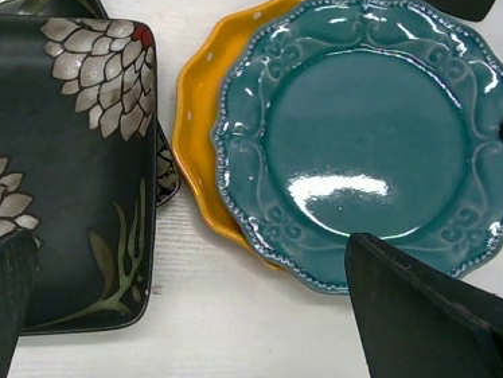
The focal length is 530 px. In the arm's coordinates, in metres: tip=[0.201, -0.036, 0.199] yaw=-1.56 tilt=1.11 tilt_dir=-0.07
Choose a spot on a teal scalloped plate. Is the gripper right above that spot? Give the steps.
Teal scalloped plate: at (370, 133)
Spot straight below the gripper: (157, 268)
Error right in the image ≈ 0.140 m
Error up in the image ≈ 0.092 m
Image right, in the arm's axes = (cos(yaw), sin(yaw)) = (cos(-1.56), sin(-1.56)) = (0.011, -1.000)
Image up, in the arm's axes = (-sin(yaw), cos(yaw)) = (1.000, 0.011)
Move = error right · image right + error up · image up = 0.140 · (0.011, -1.000) + 0.092 · (1.000, 0.011) = (0.094, -0.139) m
Target = tip + move = (0.201, -0.036) + (0.094, -0.139) = (0.295, -0.175) m
Length of the move = √(0.094² + (-0.139)²) = 0.168 m
Lined up (within 0.02 m)? 0.168 ≥ 0.02, so no
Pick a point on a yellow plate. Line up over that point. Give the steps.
Yellow plate: at (202, 106)
Spot straight below the gripper: (157, 268)
Error right in the image ≈ 0.030 m
Error up in the image ≈ 0.110 m
Image right, in the arm's axes = (cos(yaw), sin(yaw)) = (cos(-1.56), sin(-1.56)) = (0.011, -1.000)
Image up, in the arm's axes = (-sin(yaw), cos(yaw)) = (1.000, 0.011)
Move = error right · image right + error up · image up = 0.030 · (0.011, -1.000) + 0.110 · (1.000, 0.011) = (0.110, -0.029) m
Target = tip + move = (0.201, -0.036) + (0.110, -0.029) = (0.311, -0.065) m
Length of the move = √(0.110² + (-0.029)²) = 0.114 m
Lined up before moving (within 0.02 m)? 0.114 ≥ 0.02, so no
